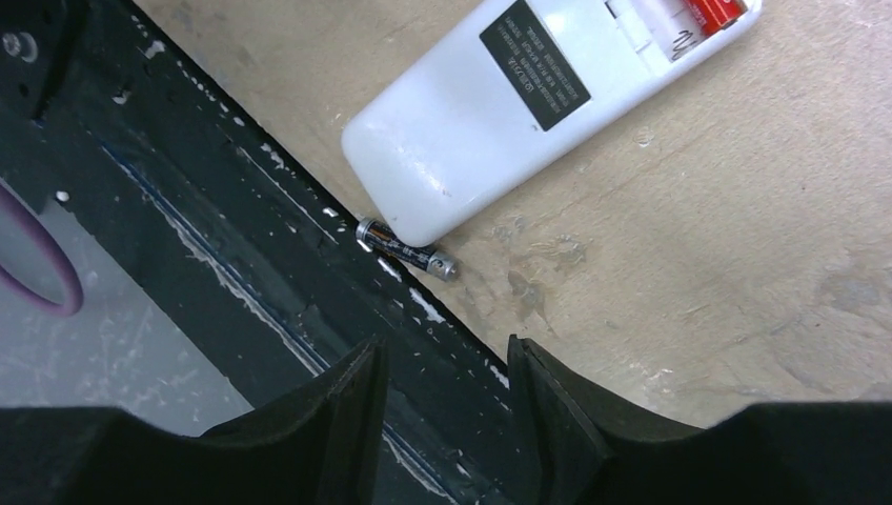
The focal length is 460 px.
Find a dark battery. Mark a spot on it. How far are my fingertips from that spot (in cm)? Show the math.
Where the fingertips would meet: pixel (448, 340), depth ≈ 14.8 cm
Dark battery: pixel (425, 258), depth ≈ 17.7 cm
Forward = object depth - fingertip depth = 17.7 - 14.8 = 2.9 cm
Right of the fingertips ≈ -0.9 cm
Down from the fingertips ≈ -2.6 cm
Total distance = √(forward² + right² + down²) = √(2.9² + (-0.9)² + (-2.6)²) = 4.0 cm
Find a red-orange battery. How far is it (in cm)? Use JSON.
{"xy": [713, 20], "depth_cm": 12.5}
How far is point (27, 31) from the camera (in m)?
0.213
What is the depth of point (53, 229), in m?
0.246
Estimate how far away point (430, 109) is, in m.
0.153
